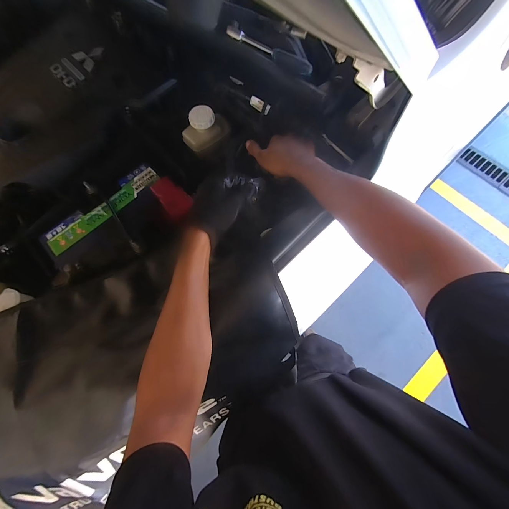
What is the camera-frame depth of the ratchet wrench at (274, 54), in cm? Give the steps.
Opposite edges: (226, 27), (311, 73)
Actual size across the view ≈ 18.6 cm
Size in pixels = √((311 - 226)² + (73 - 27)²) = 97 px
Focal length ≈ 250 px
Distance from the camera = focal length · actual size / size in pixels = 250 · 18.6 / 97 = 47.9 cm
